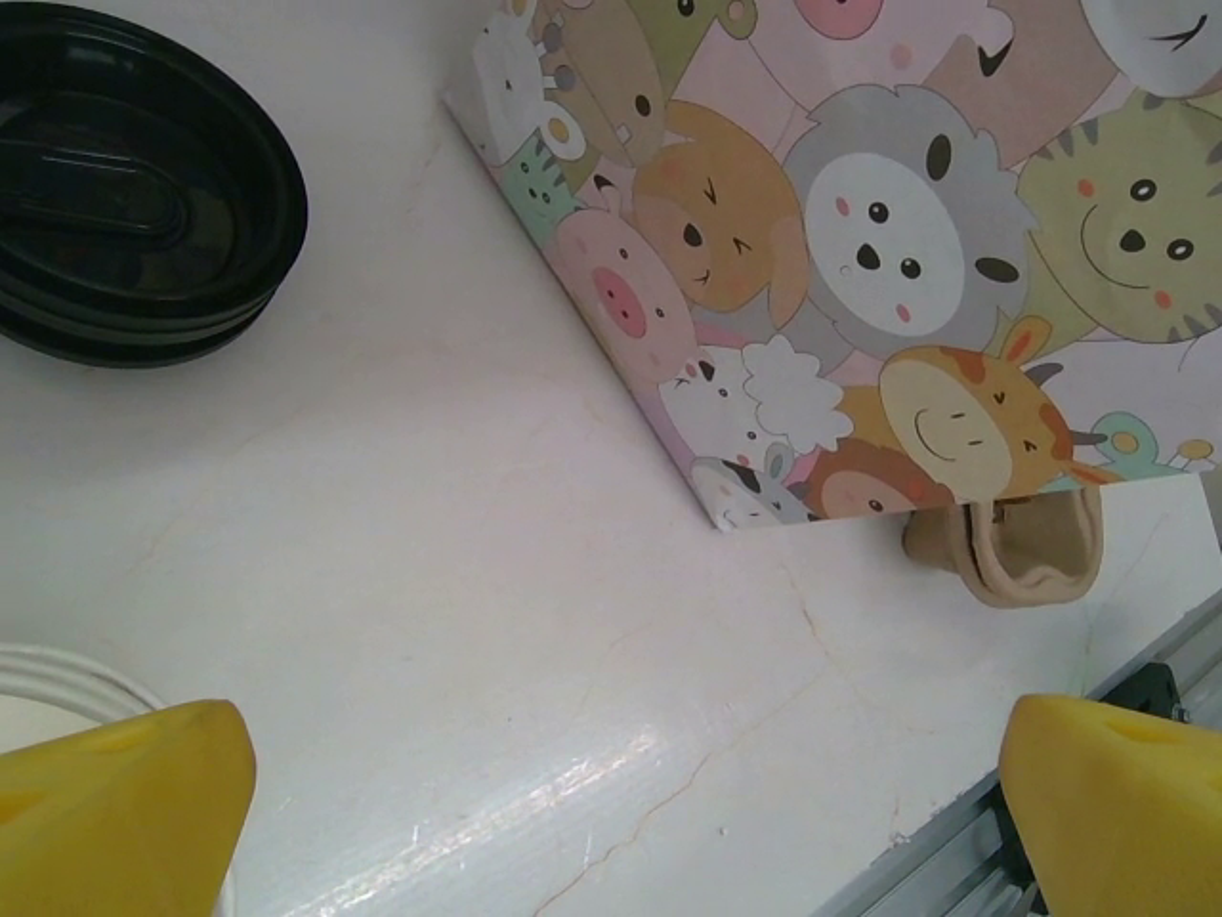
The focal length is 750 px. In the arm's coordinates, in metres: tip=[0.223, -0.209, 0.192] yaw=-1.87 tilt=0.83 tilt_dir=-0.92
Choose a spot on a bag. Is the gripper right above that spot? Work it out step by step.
Bag: at (898, 230)
Going straight down, the gripper lands at: (334, 663)
Gap right in the image ≈ 0.099 m
Gap up in the image ≈ 0.107 m
Image right, in the arm's axes = (cos(yaw), sin(yaw)) = (cos(-1.87), sin(-1.87)) = (-0.295, -0.956)
Image up, in the arm's axes = (-sin(yaw), cos(yaw)) = (0.956, -0.295)
Move = gap right · image right + gap up · image up = 0.099 · (-0.295, -0.956) + 0.107 · (0.956, -0.295) = (0.073, -0.126) m
Target = tip + move = (0.223, -0.209) + (0.073, -0.126) = (0.296, -0.335) m
Length of the move = √(0.073² + (-0.126)²) = 0.146 m
Lined up (within 0.02 m)? 0.146 ≥ 0.02, so no
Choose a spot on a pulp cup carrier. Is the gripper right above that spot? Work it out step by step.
Pulp cup carrier: at (1012, 545)
Going straight down, the gripper lands at: (334, 663)
Gap right in the image ≈ 0.329 m
Gap up in the image ≈ 0.045 m
Image right, in the arm's axes = (cos(yaw), sin(yaw)) = (cos(-1.87), sin(-1.87)) = (-0.295, -0.956)
Image up, in the arm's axes = (-sin(yaw), cos(yaw)) = (0.956, -0.295)
Move = gap right · image right + gap up · image up = 0.329 · (-0.295, -0.956) + 0.045 · (0.956, -0.295) = (-0.054, -0.328) m
Target = tip + move = (0.223, -0.209) + (-0.054, -0.328) = (0.169, -0.537) m
Length of the move = √((-0.054)² + (-0.328)²) = 0.332 m
Lined up (within 0.02 m)? 0.332 ≥ 0.02, so no
